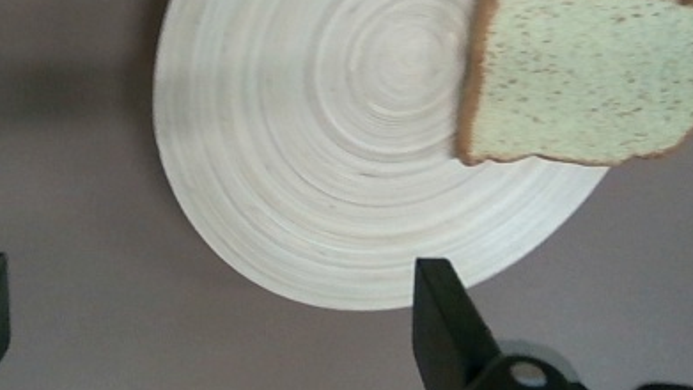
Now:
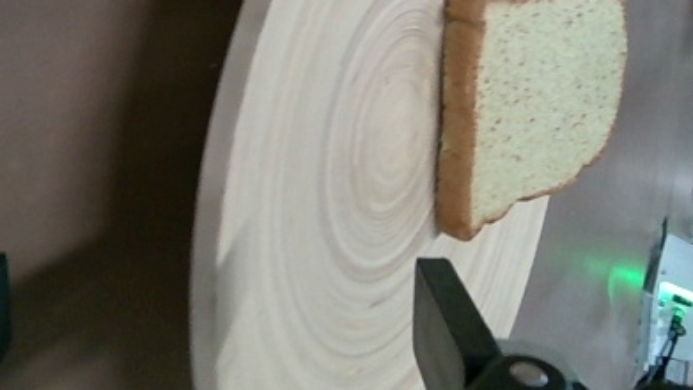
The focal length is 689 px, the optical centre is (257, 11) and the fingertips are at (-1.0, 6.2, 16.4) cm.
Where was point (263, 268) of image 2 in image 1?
[231, 95]
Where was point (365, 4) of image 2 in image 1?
out of view
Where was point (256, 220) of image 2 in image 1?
[223, 64]
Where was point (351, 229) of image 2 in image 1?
[344, 113]
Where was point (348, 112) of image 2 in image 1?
[343, 32]
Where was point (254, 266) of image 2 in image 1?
[219, 90]
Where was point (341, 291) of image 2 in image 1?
[324, 148]
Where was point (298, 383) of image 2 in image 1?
[260, 180]
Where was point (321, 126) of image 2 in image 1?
[311, 32]
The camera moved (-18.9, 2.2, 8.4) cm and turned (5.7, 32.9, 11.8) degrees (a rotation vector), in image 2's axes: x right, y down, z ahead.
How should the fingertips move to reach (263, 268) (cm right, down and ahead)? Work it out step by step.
Match in image 1: (231, 95)
Lens distortion: small
Without the rotation = (231, 95) rotated by (-5.7, -32.9, -11.8) degrees = (-196, 245)
Shift in x = -196 - 263 = -459 px
Pixels from centre = -196 - 257 = -453 px
Depth = (focal length * move right - pixels from centre * move ahead) / shift = (689 * (-18.9) - (-453) * 8.4) / (-459) = (-13022.1 - (-3805.2)) / (-459) = -9216.9 / (-459) = 20.1 cm
Right of the camera = (x - centre x) * depth / focal length = (263 - 257) * 20.1 / 689 = 0.2 cm
Down from the camera = (y - centre y) * depth / focal length = (268 - 11) * 20.1 / 689 = 7.5 cm
From the fingertips = (right, down, depth) - fingertips = (0.2, 7.5, 20.1) - (-1.0, 6.2, 16.4) = (1.2, 1.3, 3.7) cm
Between the fingers? no
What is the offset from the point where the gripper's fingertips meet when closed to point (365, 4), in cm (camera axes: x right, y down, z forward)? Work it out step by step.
Match in image 1: out of view, so can't triangulate
Estimated depth: about 24.8 cm
Right of the camera = (x - centre x) * depth / focal length = (365 - 257) * 24.8 / 689 = 3.9 cm
Down from the camera = (y - centre y) * depth / focal length = (4 - 11) * 24.8 / 689 = -0.3 cm
From the fingertips = (right, down, depth) - fingertips = (3.9, -0.3, 24.8) - (-1.0, 6.2, 16.4) = (4.9, -6.5, 8.4) cm
Between the fingers? no
